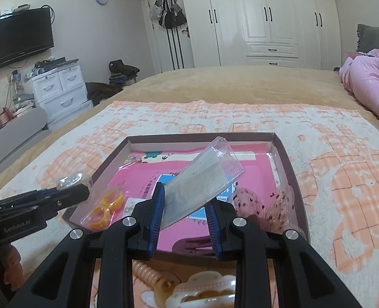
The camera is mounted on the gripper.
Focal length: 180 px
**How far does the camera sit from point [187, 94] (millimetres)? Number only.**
717

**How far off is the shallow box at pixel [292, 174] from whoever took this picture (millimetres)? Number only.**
208

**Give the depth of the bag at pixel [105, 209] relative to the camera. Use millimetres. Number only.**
227

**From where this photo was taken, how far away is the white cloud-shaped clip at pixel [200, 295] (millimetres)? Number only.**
120

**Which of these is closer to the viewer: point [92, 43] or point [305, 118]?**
point [305, 118]

